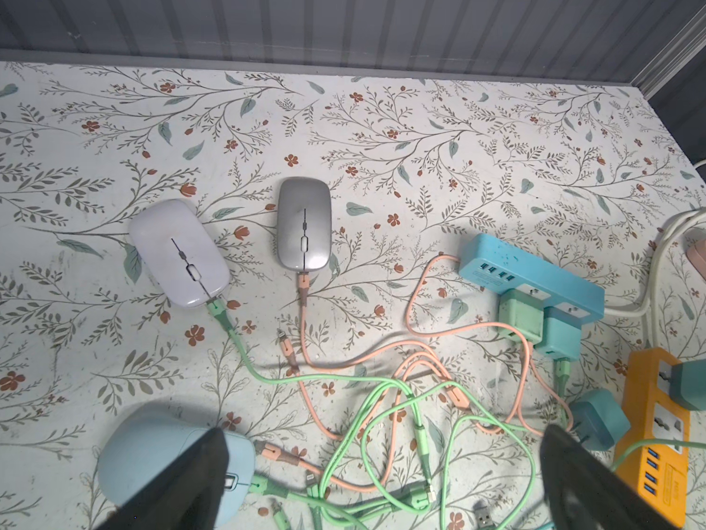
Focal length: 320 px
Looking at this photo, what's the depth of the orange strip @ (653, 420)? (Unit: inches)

12.6 in

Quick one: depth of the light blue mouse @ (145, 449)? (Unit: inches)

8.6 in

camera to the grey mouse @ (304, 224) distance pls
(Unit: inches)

12.9 in

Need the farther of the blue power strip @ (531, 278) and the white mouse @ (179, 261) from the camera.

The blue power strip

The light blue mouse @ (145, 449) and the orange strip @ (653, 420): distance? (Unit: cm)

45.2 cm

